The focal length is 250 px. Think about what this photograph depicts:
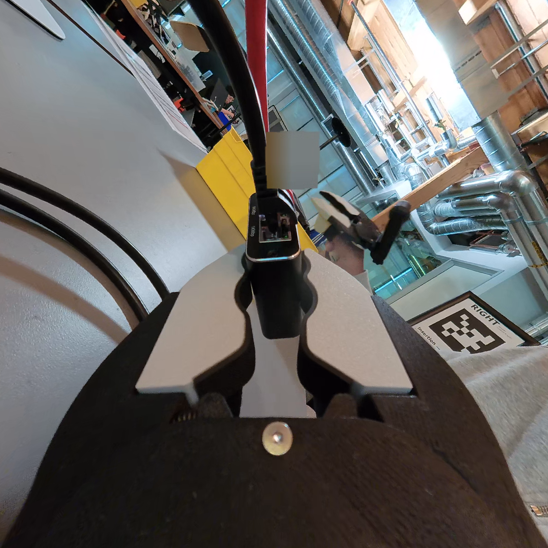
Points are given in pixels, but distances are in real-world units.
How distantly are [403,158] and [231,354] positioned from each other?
4.942 metres

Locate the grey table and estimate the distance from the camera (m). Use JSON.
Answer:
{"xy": [61, 159], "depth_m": 0.168}

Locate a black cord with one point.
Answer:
(237, 62)

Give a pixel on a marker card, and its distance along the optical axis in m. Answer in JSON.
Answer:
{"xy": [463, 330], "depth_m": 0.840}

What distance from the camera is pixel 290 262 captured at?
0.099 m

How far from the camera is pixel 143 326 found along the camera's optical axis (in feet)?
0.270

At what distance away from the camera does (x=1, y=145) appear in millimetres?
134

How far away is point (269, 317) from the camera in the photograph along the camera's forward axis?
0.386 ft

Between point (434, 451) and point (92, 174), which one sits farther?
point (92, 174)

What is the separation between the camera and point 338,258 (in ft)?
1.639

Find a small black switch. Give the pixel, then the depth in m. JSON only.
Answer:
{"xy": [276, 293], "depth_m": 0.109}

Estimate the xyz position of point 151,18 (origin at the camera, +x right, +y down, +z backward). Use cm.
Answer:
(-103.5, -218.8, -211.3)

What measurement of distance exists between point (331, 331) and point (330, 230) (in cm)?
44.6

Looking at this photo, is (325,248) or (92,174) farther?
(325,248)

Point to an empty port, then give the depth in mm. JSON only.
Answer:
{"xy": [275, 229], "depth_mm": 105}

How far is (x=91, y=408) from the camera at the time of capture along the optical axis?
0.061 m

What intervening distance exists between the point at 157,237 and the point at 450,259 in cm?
453.4

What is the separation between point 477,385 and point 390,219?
0.269 m

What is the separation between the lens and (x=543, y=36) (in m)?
2.045

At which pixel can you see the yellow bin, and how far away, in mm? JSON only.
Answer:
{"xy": [221, 173], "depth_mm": 470}

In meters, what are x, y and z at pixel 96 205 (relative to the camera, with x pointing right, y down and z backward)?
(-0.118, -0.047, -0.172)

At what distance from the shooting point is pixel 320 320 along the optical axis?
8.2cm

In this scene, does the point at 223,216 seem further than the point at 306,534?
Yes
